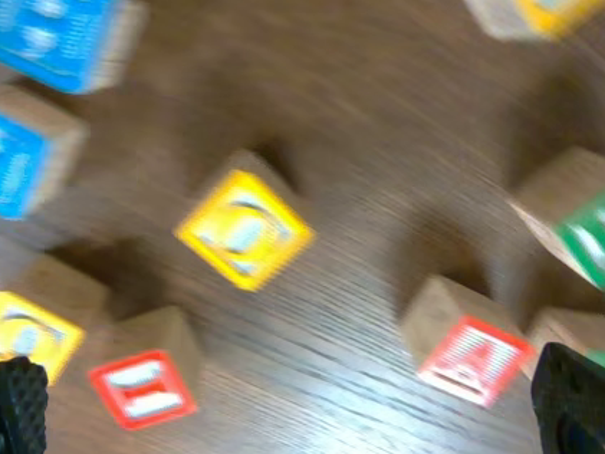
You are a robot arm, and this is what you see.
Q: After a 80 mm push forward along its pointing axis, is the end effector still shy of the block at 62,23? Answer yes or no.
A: No.
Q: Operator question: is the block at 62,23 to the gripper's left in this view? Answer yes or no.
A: Yes.
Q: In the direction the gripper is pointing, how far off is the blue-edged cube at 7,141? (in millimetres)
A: Looks like 61 mm.
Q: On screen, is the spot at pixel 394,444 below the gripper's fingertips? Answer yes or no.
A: Yes.
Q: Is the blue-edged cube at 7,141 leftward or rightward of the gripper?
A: Going by the photo, left.
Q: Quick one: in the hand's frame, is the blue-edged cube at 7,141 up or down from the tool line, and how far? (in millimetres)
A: Move 32 mm up.
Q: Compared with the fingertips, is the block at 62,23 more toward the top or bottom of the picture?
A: The block at 62,23 is nearer the top of the picture than the fingertips.
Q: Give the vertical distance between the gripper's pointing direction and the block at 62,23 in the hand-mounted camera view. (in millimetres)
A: Moving 64 mm up aligns it.
